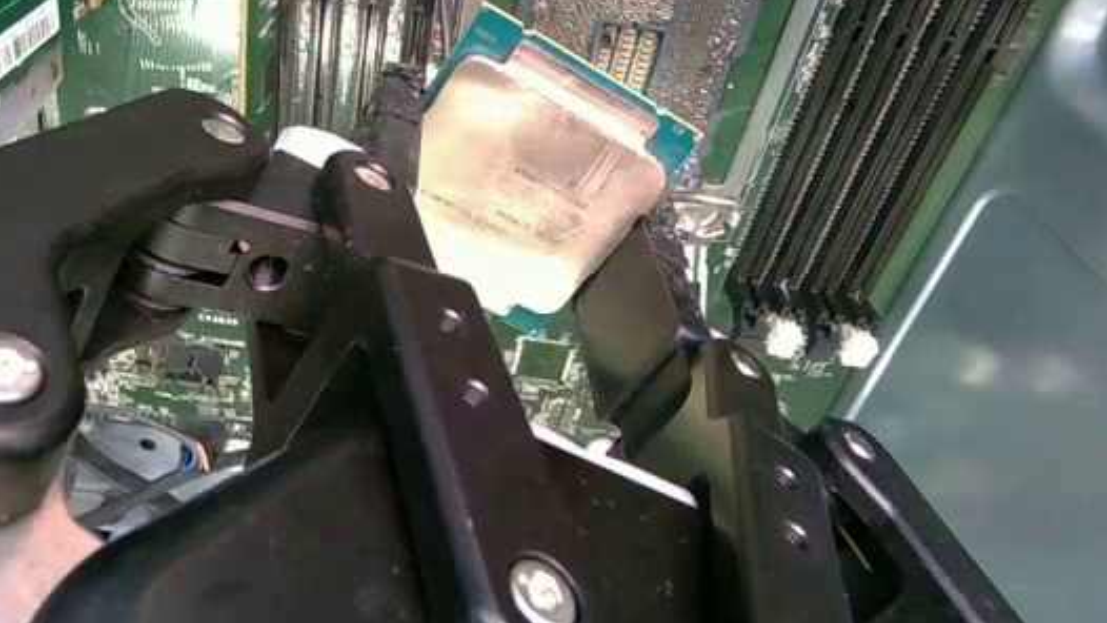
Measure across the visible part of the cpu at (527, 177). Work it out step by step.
Actual span: about 4.3 cm
Endpoints: (423, 111), (622, 237)
Span in pixels = sqrt((622 - 423)^2 + (237 - 111)^2) = 236 px
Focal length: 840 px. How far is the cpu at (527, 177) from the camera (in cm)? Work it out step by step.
Distance = focal length * actual span / span in pixels = 840 * 4.3 / 236 = 15.3 cm
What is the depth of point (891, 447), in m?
0.220
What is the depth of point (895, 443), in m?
0.219
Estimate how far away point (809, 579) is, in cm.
8.1
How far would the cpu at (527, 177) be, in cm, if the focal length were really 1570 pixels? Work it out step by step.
Distance = focal length * actual span / span in pixels = 1570 * 4.3 / 236 = 28.6 cm
